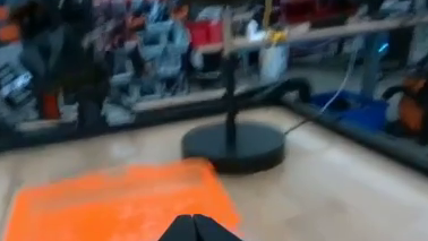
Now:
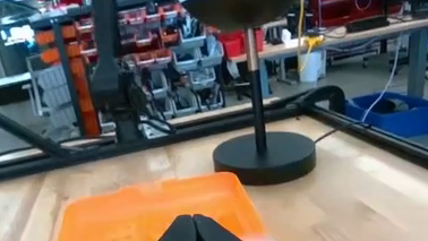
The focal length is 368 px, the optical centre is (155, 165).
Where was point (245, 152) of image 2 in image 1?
[214, 140]
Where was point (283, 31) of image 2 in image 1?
[249, 24]
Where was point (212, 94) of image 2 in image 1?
[176, 82]
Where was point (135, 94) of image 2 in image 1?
[100, 74]
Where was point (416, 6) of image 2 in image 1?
[372, 9]
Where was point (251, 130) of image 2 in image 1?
[221, 119]
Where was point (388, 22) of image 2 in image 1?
[347, 22]
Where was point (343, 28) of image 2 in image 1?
[305, 26]
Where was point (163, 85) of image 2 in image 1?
[126, 70]
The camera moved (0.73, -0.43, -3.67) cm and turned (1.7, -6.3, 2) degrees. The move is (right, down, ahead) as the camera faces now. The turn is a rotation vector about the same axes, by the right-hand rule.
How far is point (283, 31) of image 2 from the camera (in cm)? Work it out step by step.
Same point in image 1: (249, 24)
Lens distortion: small
Corrected for the turn = (249, 24) rotated by (-1.7, 6.3, -2) degrees = (287, 28)
Disparity in x = 287 - 283 = 4 px, too small to triangulate
Estimated depth ≈ 243.8 cm
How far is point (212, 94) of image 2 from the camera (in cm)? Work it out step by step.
Same point in image 1: (176, 82)
Lens distortion: small
Corrected for the turn = (176, 82) rotated by (-1.7, 6.3, -2) degrees = (214, 91)
Disparity in y = 91 - 94 = -3 px, too small to triangulate
Estimated depth ≈ 234.8 cm
